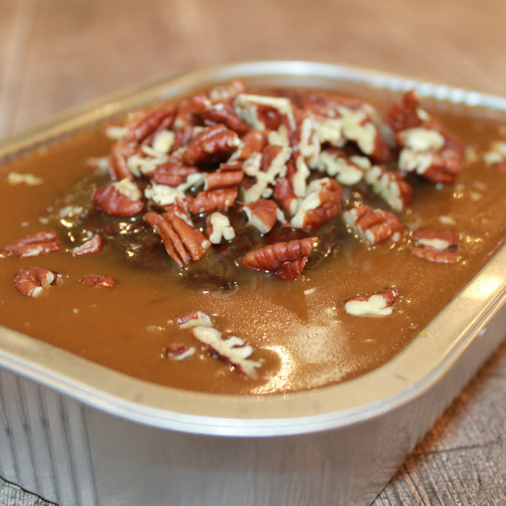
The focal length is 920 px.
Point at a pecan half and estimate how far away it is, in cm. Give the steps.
Position in the image: (424, 142)
Opposite edges: (396, 102), (453, 183)
Apparent span = sqrt((453 - 396)^2 + (183 - 102)^2) = 99 px
Physical span: about 3.0 cm
Distance = focal length * physical span / apparent span = 920 * 3.0 / 99 = 27.9 cm
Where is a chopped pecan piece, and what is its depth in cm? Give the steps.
Position in the image: (281, 257)
Opposite edges: (243, 264), (310, 252)
Apparent span = sqrt((310 - 243)^2 + (264 - 252)^2) = 68 px
Physical span: about 1.7 cm
Distance = focal length * physical span / apparent span = 920 * 1.7 / 68 = 23.0 cm
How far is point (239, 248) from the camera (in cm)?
23.4
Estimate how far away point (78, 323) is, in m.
0.206
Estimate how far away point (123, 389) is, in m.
0.181
